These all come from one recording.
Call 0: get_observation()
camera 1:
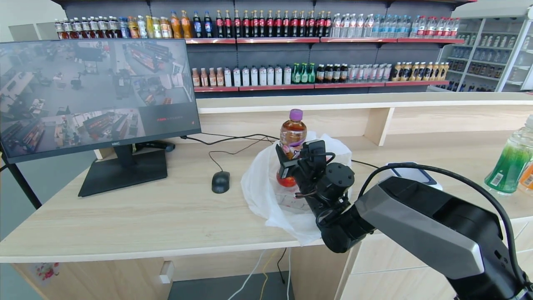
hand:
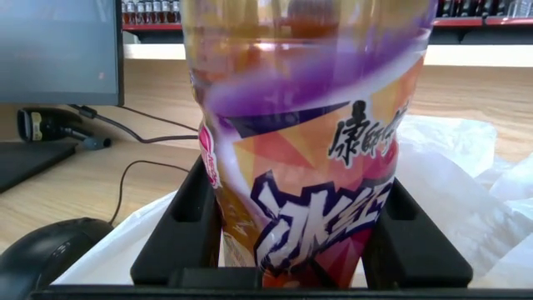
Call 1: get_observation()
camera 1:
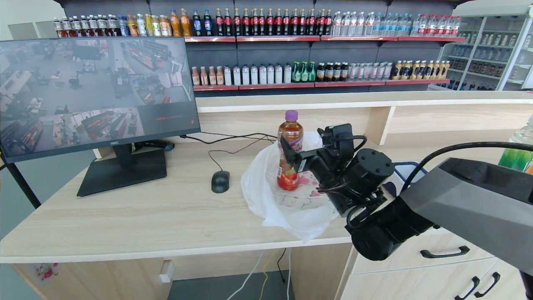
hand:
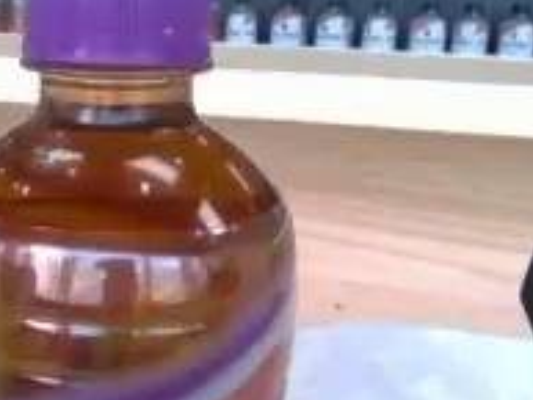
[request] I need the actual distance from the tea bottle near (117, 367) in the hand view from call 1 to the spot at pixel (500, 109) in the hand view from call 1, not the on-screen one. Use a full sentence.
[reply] The tea bottle near (117, 367) in the hand view from call 1 and the spot at pixel (500, 109) in the hand view from call 1 are 27.3cm apart.
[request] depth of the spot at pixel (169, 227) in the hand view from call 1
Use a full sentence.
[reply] Measured from the camera, the spot at pixel (169, 227) in the hand view from call 1 is 12.3cm away.
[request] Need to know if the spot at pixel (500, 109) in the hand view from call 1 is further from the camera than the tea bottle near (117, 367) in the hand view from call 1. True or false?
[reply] True.
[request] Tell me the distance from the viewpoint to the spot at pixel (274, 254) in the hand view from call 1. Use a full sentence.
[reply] The z-distance from the camera to the spot at pixel (274, 254) in the hand view from call 1 is 13.2cm.
